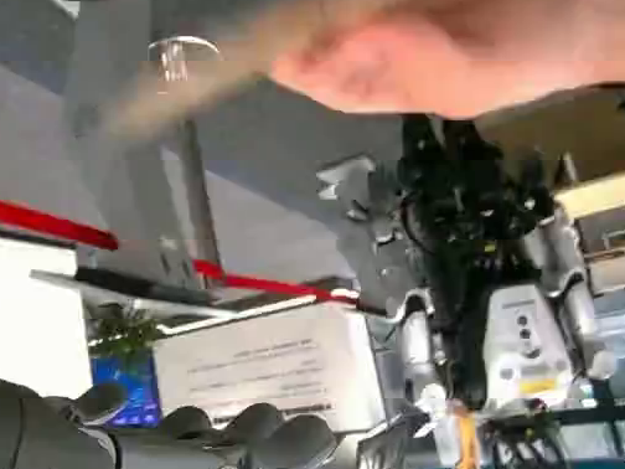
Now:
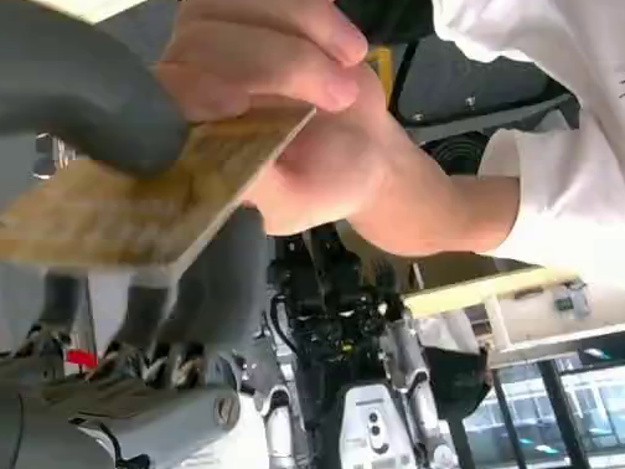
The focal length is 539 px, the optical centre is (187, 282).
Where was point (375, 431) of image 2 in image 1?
[524, 334]
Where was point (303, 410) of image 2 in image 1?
[439, 316]
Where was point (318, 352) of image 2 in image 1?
[456, 254]
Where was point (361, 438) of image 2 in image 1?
[509, 342]
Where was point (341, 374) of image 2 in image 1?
[483, 276]
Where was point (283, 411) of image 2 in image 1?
[419, 316]
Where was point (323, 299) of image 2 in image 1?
[459, 199]
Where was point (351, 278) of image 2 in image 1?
[491, 175]
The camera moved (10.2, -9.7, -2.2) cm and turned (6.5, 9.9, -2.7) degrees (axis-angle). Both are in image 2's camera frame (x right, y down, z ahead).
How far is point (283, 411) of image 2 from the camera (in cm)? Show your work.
In image 1: (419, 316)
Lens distortion: small
Without the rotation = (419, 316) rotated by (-6.5, -9.9, 2.7) degrees = (315, 383)
Shift in x = 315 - 283 = 32 px
Pixels from centre = 315 - 187 = 128 px
Depth = (focal length * move right - pixels from centre * move ahead) / shift = (539 * 10.2 - 128 * (-2.2)) / 32 = (5497.8 - (-281.6)) / 32 = 5779.4 / 32 = 180.6 cm
